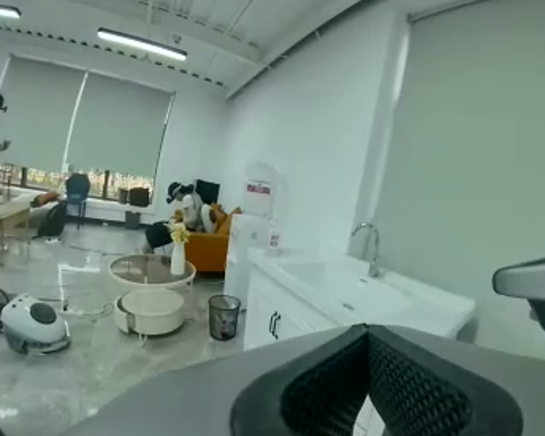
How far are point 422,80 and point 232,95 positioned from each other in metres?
4.73

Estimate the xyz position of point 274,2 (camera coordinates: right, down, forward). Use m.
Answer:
(-0.166, -2.254, 2.103)

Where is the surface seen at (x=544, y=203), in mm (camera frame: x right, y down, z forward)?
(1107, -55, 571)

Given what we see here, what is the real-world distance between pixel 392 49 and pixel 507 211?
1361mm

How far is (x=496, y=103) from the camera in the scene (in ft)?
2.54

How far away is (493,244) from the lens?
0.77m

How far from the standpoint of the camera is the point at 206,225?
340.0 centimetres

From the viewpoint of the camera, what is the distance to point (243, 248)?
2.33m

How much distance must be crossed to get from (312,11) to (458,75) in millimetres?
1874

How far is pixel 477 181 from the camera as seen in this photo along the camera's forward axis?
2.846 feet

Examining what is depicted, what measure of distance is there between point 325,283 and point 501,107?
1379 mm

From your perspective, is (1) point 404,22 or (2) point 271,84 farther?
(2) point 271,84

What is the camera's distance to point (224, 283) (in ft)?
10.10

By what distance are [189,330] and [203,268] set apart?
40.67 inches

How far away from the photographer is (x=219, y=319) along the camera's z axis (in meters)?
1.88

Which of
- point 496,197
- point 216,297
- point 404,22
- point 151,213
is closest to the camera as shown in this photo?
point 496,197

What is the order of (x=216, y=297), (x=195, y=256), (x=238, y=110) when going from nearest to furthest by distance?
1. (x=216, y=297)
2. (x=195, y=256)
3. (x=238, y=110)

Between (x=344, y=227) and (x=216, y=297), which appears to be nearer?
(x=344, y=227)

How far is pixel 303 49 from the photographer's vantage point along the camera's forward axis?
2486 mm

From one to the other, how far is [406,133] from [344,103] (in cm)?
57.1

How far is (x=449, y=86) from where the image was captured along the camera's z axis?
1.03 m

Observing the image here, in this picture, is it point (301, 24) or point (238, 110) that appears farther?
point (238, 110)

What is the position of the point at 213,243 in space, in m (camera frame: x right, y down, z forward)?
(-0.694, 0.291, 2.930)
